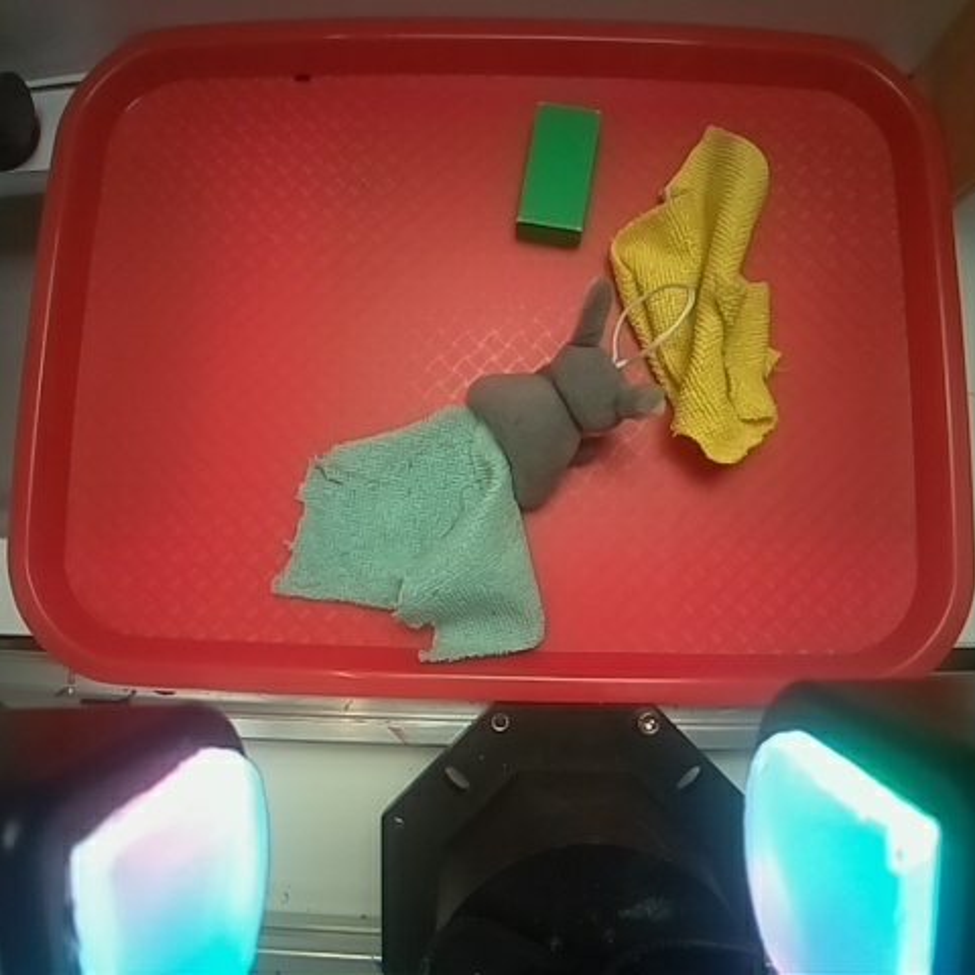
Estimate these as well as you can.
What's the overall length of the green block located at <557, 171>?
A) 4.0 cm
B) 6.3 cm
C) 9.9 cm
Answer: B)
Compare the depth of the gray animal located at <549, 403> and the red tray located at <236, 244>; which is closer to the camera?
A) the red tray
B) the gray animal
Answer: B)
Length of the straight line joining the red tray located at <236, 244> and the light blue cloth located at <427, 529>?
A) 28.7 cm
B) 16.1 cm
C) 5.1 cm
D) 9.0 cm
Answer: B)
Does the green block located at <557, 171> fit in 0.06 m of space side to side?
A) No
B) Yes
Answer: B)
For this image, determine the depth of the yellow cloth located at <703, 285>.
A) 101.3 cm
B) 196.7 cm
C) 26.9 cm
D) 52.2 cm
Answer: C)
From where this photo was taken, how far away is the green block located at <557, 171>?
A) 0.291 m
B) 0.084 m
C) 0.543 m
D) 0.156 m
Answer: A)
